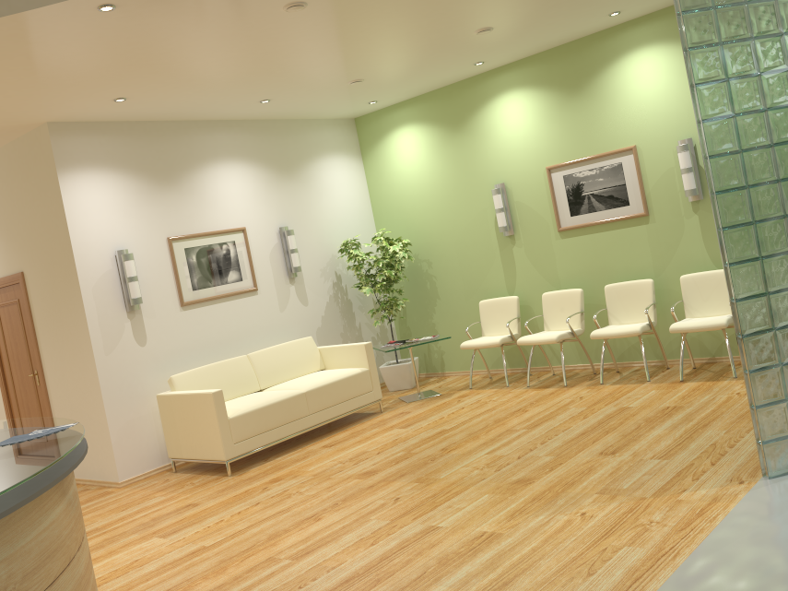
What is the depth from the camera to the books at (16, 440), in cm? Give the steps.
Opposite edges: (0, 445), (37, 437)
Real size parallel to the image plane ≈ 17.5 cm
Apparent size = √((37 − 0)² + (445 − 437)²) = 38 px
Focal length ≈ 820 px
Distance from the camera = focal length × real size ÷ apparent size = 820 × 17.5 ÷ 38 = 377.6 cm
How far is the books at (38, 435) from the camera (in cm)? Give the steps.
Opposite edges: (15, 439), (64, 428)
Real size parallel to the image plane ≈ 22.2 cm
Apparent size = √((64 − 15)² + (439 − 428)²) = 50 px
Distance from the camera = focal length × real size ÷ apparent size = 820 × 22.2 ÷ 50 = 364.1 cm
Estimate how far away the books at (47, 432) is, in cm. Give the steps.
Opposite edges: (28, 436), (77, 423)
Real size parallel to the image plane ≈ 22.7 cm
Apparent size = √((77 − 28)² + (436 − 423)²) = 51 px
Distance from the camera = focal length × real size ÷ apparent size = 820 × 22.7 ÷ 51 = 365.0 cm
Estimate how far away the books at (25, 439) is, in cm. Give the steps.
Opposite edges: (9, 444), (42, 436)
Real size parallel to the image plane ≈ 14.9 cm
Apparent size = √((42 − 9)² + (444 − 436)²) = 34 px
Distance from the camera = focal length × real size ÷ apparent size = 820 × 14.9 ÷ 34 = 359.4 cm
